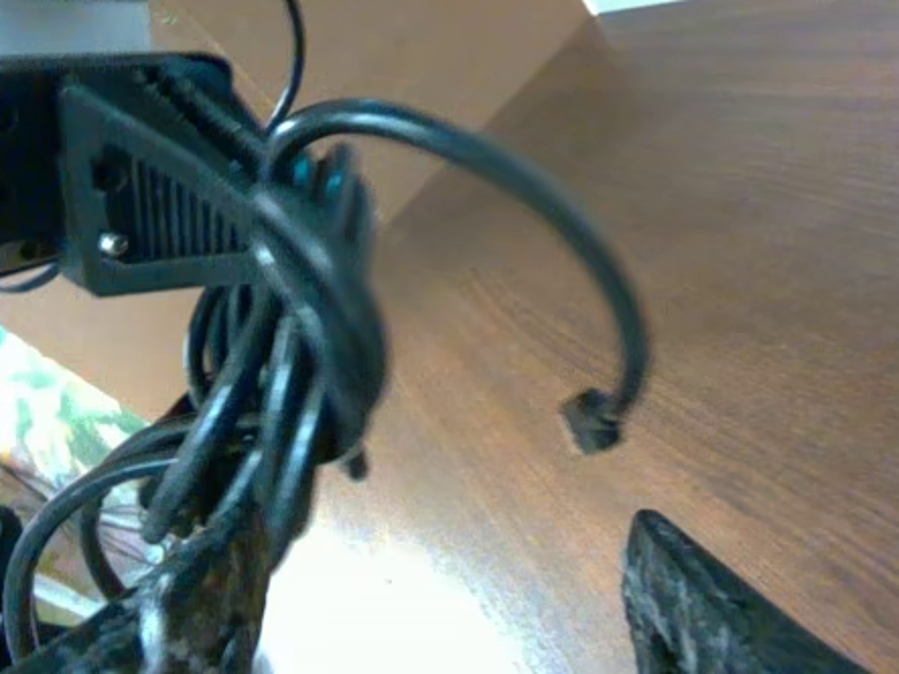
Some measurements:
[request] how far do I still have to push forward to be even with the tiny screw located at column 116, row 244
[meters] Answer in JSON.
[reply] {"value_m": 0.108}
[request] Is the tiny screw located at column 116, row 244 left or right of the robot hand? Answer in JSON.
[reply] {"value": "left"}
